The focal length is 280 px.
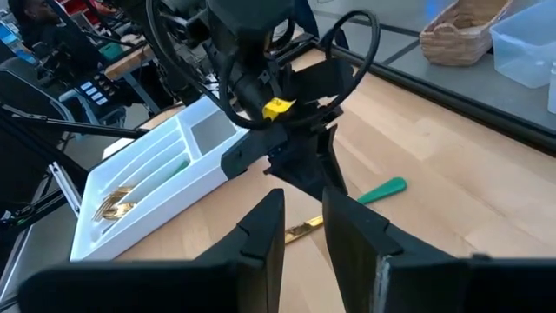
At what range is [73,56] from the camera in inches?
72.82

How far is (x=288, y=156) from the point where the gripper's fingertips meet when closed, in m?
0.152

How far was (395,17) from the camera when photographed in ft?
7.933

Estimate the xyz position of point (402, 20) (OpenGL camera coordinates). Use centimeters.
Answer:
(104.9, 112.2, -234.8)

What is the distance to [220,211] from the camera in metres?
0.496

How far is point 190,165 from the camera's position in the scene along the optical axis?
0.544 metres

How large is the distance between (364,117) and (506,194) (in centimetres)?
24.3

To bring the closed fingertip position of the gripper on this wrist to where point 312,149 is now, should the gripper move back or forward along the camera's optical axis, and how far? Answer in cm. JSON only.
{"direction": "forward", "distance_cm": 15.7}

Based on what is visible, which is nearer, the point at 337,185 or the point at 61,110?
the point at 337,185

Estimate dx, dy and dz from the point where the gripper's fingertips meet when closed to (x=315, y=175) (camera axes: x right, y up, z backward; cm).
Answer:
(2.7, -0.1, -16.4)

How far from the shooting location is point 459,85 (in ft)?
5.260

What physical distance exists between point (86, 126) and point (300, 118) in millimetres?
643

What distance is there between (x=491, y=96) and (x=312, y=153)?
1642 mm

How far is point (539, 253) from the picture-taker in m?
0.272

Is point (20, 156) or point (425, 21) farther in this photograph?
point (425, 21)

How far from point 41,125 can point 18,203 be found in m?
0.297

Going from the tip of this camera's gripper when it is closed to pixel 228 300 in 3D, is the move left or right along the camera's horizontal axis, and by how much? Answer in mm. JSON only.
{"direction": "left", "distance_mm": 17}

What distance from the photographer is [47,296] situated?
3.6 cm

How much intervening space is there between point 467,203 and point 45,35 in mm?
2403

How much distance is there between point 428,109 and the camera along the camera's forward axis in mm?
458

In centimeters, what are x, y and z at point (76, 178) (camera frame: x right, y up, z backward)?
(-51.9, -6.0, -72.8)

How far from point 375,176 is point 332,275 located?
154mm

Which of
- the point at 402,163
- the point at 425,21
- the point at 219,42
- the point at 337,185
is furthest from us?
the point at 425,21

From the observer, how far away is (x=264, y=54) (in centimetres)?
25.9

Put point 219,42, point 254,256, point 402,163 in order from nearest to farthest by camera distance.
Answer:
point 254,256 < point 219,42 < point 402,163

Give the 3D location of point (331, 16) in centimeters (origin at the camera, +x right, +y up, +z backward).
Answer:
(57.6, 145.7, -298.0)

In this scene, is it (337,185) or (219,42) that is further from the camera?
(337,185)
